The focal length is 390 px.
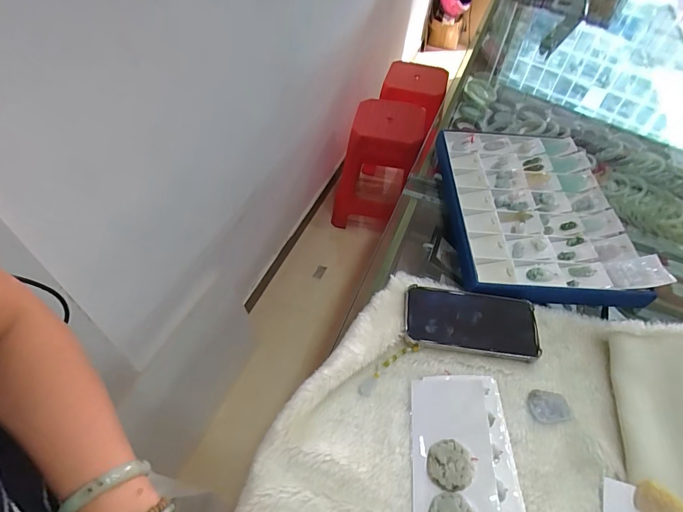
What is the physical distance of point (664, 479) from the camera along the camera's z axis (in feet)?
1.224

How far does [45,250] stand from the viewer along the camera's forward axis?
672 mm

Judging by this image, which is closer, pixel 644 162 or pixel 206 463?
pixel 644 162

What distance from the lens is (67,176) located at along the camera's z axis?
62.1cm

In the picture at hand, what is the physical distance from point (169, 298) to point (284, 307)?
897 millimetres

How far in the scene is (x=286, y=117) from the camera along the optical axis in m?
1.173

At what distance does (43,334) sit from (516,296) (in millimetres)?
504

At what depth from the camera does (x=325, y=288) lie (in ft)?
6.172

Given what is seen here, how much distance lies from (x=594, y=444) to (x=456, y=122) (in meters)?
0.759

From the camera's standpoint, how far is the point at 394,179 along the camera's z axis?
2.052m

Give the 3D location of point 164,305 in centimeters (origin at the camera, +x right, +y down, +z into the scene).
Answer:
(-45.9, 12.9, 101.2)

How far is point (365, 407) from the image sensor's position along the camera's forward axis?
424 mm

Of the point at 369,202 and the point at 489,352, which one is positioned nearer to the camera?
the point at 489,352

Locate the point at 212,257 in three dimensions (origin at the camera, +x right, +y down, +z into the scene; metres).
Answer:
(-0.373, 0.005, 1.131)

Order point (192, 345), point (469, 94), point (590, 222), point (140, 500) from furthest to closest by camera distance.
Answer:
point (192, 345)
point (469, 94)
point (590, 222)
point (140, 500)

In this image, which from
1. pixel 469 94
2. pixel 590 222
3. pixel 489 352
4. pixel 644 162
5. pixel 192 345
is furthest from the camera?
pixel 192 345

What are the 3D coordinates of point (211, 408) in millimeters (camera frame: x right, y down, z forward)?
(-393, 460, 1180)

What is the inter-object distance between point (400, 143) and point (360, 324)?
1251mm

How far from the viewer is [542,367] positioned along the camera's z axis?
1.511 feet

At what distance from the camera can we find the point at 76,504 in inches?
11.23

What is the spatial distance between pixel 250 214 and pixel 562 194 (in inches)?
36.50

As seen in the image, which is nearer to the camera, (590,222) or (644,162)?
(590,222)

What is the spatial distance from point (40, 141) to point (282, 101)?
60.7cm
